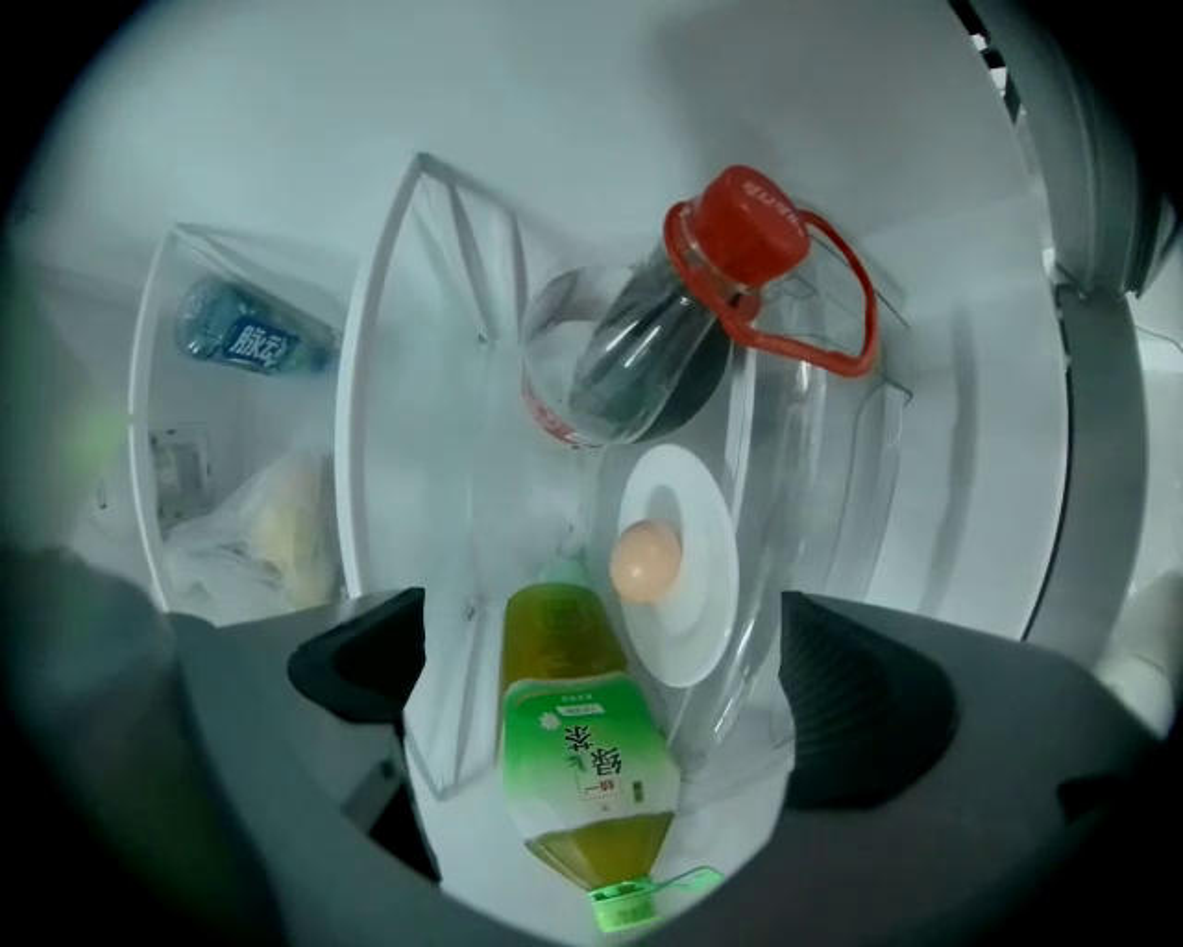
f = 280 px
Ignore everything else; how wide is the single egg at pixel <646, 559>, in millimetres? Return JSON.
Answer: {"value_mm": 42}
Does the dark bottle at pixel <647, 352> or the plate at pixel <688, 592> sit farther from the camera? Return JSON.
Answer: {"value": "plate"}
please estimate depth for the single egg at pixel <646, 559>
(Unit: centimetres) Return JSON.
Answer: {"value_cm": 16}
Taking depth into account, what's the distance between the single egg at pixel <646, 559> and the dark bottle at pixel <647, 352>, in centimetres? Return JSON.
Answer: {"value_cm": 12}
